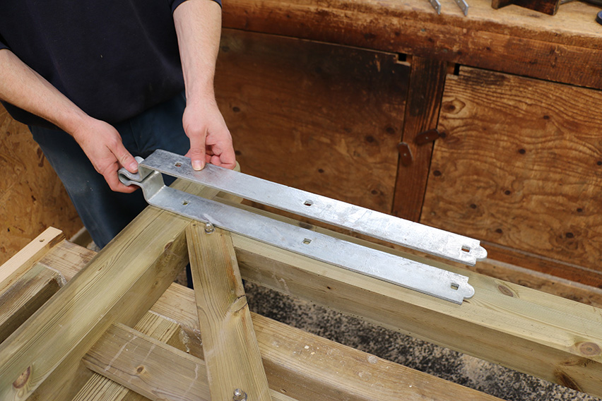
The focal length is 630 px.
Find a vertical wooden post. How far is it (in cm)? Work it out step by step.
Position in the image: (412, 127)
Edge pixels: (405, 217), (429, 59)
Span in pixels = √((429 - 405)² + (217 - 59)²) = 160 px
Actual span ≈ 36.8 cm
Depth = focal length × actual span / span in pixels = 630 × 36.8 / 160 = 144.9 cm
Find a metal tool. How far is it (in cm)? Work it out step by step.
Position in the image: (303, 235)
Edge pixels: (119, 170), (467, 277)
Span in pixels = √((467 - 119)² + (277 - 170)²) = 364 px
Actual span ≈ 54.9 cm
Depth = focal length × actual span / span in pixels = 630 × 54.9 / 364 = 95.0 cm
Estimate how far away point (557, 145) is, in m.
1.358
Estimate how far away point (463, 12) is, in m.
1.277
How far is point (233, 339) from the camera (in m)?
0.876
